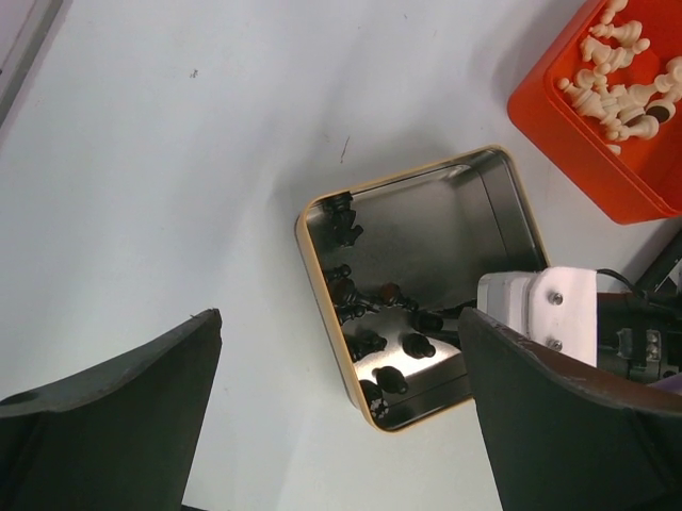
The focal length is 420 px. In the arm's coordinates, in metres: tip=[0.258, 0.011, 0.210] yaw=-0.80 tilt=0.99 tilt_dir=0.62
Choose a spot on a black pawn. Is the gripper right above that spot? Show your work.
Black pawn: at (391, 382)
Spot straight below the gripper: (292, 302)
Offset right in the picture ≈ 0.078 m
Offset up in the picture ≈ -0.066 m
Picture right, in the arm's axes = (cos(yaw), sin(yaw)) = (cos(-0.80), sin(-0.80)) = (0.697, -0.717)
Picture up, in the arm's axes = (-sin(yaw), cos(yaw)) = (0.717, 0.697)
Move = offset right * picture right + offset up * picture up = 0.078 * (0.697, -0.717) + (-0.066) * (0.717, 0.697) = (0.007, -0.102) m
New position = tip + move = (0.258, 0.011) + (0.007, -0.102) = (0.265, -0.091) m
Distance to move = sqrt(0.007^2 + (-0.102)^2) = 0.102 m
Lined up (within 0.02 m)? 0.102 >= 0.02, so no
